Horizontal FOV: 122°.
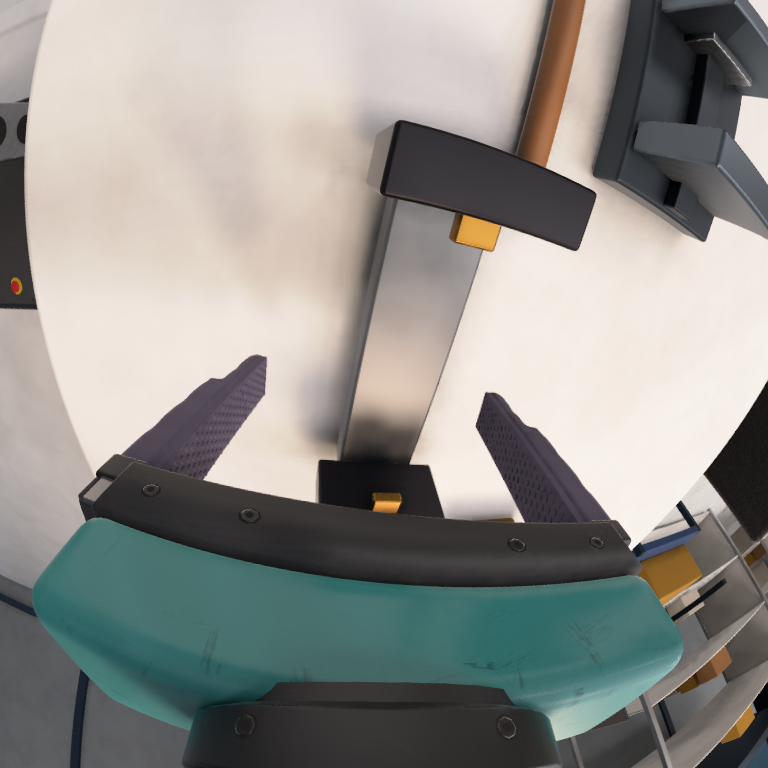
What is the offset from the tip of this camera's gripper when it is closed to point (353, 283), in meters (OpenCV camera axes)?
(-0.018, -0.082, 0.059)

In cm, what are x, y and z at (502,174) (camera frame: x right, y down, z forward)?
(5.4, -9.5, 13.7)

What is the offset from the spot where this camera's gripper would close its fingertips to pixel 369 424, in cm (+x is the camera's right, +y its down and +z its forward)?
(-0.7, 3.0, 10.1)

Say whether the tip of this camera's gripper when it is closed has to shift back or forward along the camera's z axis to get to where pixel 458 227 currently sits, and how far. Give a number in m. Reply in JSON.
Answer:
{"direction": "back", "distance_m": 0.045}

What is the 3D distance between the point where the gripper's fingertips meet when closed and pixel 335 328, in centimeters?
10.0

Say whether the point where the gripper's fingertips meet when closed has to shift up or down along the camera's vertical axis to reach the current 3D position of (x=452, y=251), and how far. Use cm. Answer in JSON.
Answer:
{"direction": "up", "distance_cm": 9.5}

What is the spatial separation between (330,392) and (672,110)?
1.312 ft

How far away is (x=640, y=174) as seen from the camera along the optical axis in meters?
0.198

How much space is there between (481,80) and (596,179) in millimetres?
128

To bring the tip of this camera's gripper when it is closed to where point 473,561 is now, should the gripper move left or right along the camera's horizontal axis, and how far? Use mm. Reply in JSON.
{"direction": "right", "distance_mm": 24}

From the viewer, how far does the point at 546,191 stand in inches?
5.63

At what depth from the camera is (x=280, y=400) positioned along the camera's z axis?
32.1 centimetres

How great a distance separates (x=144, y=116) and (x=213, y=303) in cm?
16.1

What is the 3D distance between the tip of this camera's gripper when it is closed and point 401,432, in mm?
119

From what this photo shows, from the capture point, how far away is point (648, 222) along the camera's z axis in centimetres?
25.7

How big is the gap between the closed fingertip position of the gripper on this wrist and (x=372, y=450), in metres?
0.132

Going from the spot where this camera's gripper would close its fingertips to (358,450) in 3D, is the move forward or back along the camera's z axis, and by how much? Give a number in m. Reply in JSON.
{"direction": "forward", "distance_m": 0.117}

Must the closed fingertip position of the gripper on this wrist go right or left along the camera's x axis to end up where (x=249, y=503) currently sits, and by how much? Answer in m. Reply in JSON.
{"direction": "left", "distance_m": 0.024}

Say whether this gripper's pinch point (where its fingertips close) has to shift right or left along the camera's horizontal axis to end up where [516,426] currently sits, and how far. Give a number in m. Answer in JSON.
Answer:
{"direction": "right", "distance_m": 0.070}

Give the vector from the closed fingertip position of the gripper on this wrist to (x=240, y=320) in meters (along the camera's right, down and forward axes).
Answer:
(-0.110, -0.056, 0.062)
